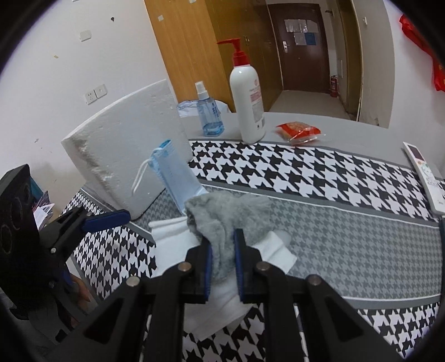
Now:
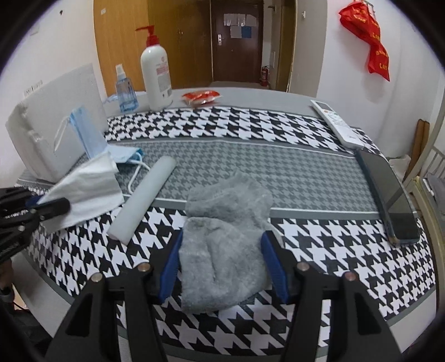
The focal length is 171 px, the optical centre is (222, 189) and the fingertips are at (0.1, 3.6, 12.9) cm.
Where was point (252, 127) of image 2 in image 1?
[360, 187]
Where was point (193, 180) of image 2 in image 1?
[309, 263]
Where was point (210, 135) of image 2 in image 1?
[321, 195]
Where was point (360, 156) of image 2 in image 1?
[443, 227]
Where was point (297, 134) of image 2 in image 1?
[398, 197]
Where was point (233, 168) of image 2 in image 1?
[346, 250]
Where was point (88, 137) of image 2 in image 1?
[176, 183]
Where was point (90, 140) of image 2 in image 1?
[178, 186]
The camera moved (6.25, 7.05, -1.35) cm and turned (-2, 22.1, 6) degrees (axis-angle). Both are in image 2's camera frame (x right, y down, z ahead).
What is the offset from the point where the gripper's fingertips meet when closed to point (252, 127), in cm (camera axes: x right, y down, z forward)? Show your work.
In image 1: (360, 187)
Lens distortion: significant, but it mostly cancels in the depth
Without the rotation = (360, 187) rotated by (2, -22.1, -6) degrees = (273, 173)
Shift in y = 173 - 127 = 46 px
Pixels from centre = 173 - 189 = -16 px
Depth = (focal length * move down - pixels from centre * move ahead) / shift = (171 * 7.05 - (-16) * (-1.35)) / 46 = (1205.55 - 21.6) / 46 = 1183.95 / 46 = 25.7 cm
Right of the camera: about 4.8 cm
Down from the camera: about -9.8 cm
Offset = (right, down, depth) - fingertips = (4.8, -9.8, 25.7) - (0.1, 3.6, 12.9) = (4.7, -13.4, 12.8) cm
If I closed now, would that point be between the fingertips? no
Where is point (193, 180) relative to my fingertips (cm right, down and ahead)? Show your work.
In image 1: (309, 263)
Lens distortion: too large to triangulate
Depth: about 17.8 cm
Right of the camera = (x - centre x) * depth / focal length = (193 - 222) * 17.8 / 171 = -3.0 cm
Down from the camera = (y - centre y) * depth / focal length = (180 - 189) * 17.8 / 171 = -0.9 cm
Offset = (right, down, depth) - fingertips = (-3.0, -0.9, 17.8) - (0.1, 3.6, 12.9) = (-3.1, -4.5, 4.9) cm
If I closed now, would that point be between the fingertips? no
